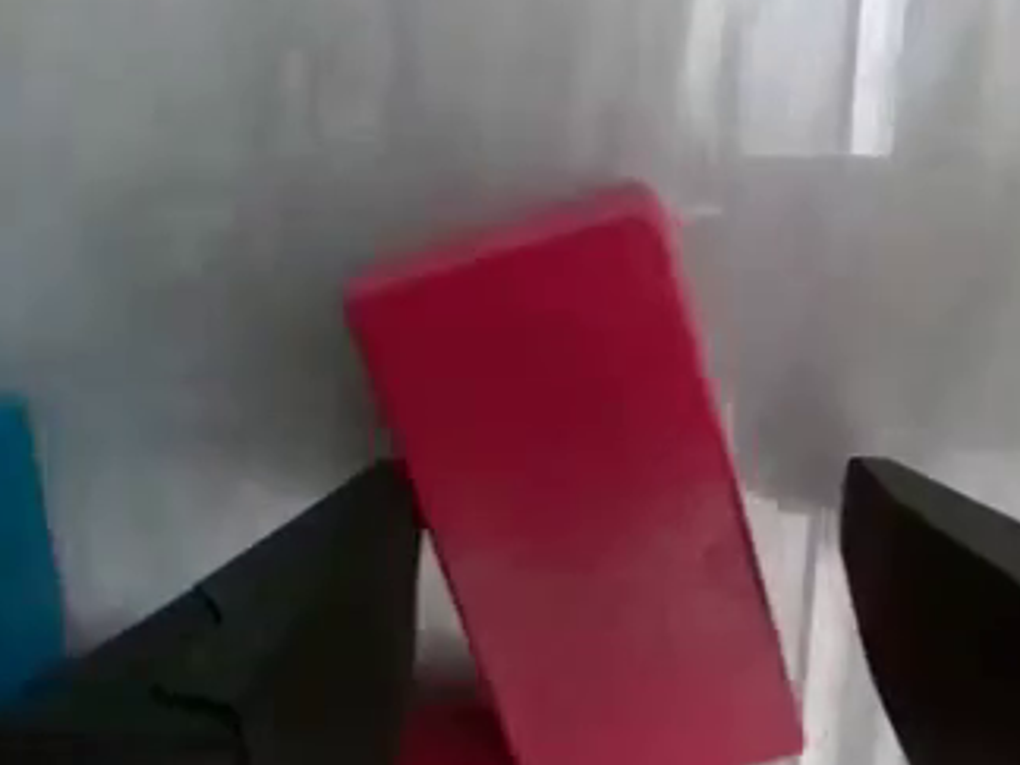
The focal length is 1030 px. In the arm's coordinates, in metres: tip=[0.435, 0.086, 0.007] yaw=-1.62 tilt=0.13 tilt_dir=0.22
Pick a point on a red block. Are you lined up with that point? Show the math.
Red block: at (574, 498)
Spot straight below the gripper: (628, 515)
Offset right in the image ~ -0.006 m
Offset up in the image ~ 0.006 m
Image right, in the arm's axes = (cos(yaw), sin(yaw)) = (cos(-1.62), sin(-1.62)) = (-0.049, -0.999)
Image up, in the arm's axes = (-sin(yaw), cos(yaw)) = (0.999, -0.049)
Move = offset right * image right + offset up * image up = -0.006 * (-0.049, -0.999) + 0.006 * (0.999, -0.049) = (0.006, 0.006) m
Target = tip + move = (0.435, 0.086) + (0.006, 0.006) = (0.441, 0.092) m
Length of the move = sqrt(0.006**2 + 0.006**2) = 0.008 m
Lined up (within 0.02 m)? 0.008 < 0.02, so yes
